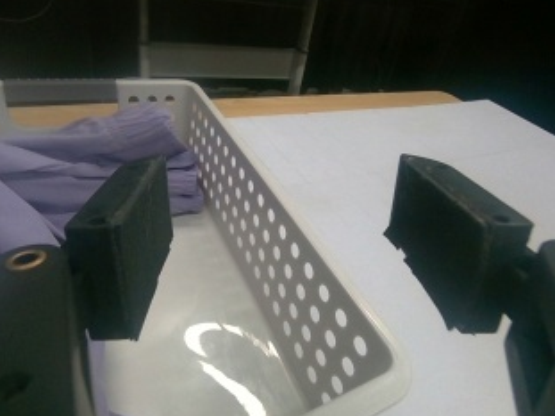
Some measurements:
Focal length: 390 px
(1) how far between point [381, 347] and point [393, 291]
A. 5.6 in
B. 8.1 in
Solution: A.
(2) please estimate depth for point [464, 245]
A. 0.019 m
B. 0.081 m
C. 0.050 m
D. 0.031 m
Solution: B.
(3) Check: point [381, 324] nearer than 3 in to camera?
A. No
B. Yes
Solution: A.
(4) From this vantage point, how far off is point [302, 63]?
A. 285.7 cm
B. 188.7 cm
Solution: B.
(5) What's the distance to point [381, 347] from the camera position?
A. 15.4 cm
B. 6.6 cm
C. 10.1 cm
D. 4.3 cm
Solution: A.
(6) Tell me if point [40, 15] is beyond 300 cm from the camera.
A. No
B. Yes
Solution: A.
